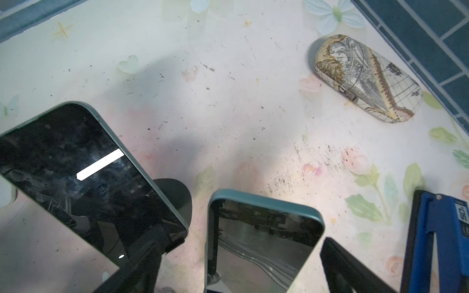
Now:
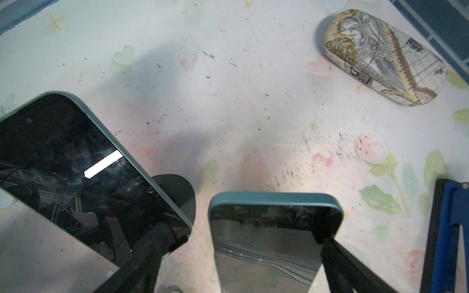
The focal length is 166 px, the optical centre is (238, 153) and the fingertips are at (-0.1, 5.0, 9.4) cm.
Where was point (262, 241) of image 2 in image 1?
[254, 242]
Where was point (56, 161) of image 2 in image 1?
[68, 163]
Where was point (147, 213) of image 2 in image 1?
[147, 214]
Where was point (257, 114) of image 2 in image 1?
[252, 124]
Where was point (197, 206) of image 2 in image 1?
[193, 210]
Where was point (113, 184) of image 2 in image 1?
[118, 186]
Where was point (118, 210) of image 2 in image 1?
[121, 210]
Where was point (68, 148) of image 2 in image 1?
[80, 151]
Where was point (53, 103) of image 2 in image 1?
[70, 111]
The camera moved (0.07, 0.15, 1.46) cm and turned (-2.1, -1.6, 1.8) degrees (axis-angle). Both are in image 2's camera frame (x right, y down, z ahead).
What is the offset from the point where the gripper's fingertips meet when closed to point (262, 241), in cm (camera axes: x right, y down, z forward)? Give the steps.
Match in image 1: (254, 242)
Lens distortion: small
Corrected for the turn = (254, 242) rotated by (2.1, 1.6, -1.8) degrees = (261, 234)
Parallax in y = 234 - 241 = -7 px, too small to triangulate
Depth: about 9.8 cm
Right of the camera: about 1.4 cm
Down from the camera: about 4.9 cm
Offset = (right, down, depth) - fingertips = (1.4, 4.9, 9.8) - (-0.1, 5.0, 9.4) = (1.5, -0.1, 0.4) cm
Between the fingers? yes
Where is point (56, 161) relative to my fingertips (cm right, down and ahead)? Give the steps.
Match in image 1: (68, 163)
Lens distortion: small
Corrected for the turn = (68, 163) rotated by (2.1, 1.6, -1.8) degrees = (78, 162)
Parallax in x = 78 - 56 = 22 px
Pixels from centre = 78 - 238 = -160 px
Depth = (focal length * move right - pixels from centre * move ahead) / parallax = (166 * 0.07 - (-160) * 1.46) / 22 = (11.62 - (-233.6)) / 22 = 245.22 / 22 = 11.1 cm
Right of the camera = (x - centre x) * depth / focal length = (56 - 238) * 11.1 / 166 = -12.2 cm
Down from the camera = (y - centre y) * depth / focal length = (161 - 153) * 11.1 / 166 = 0.5 cm
Offset = (right, down, depth) - fingertips = (-12.2, 0.5, 11.1) - (-0.1, 5.0, 9.4) = (-12.1, -4.5, 1.7) cm
Between the fingers? no
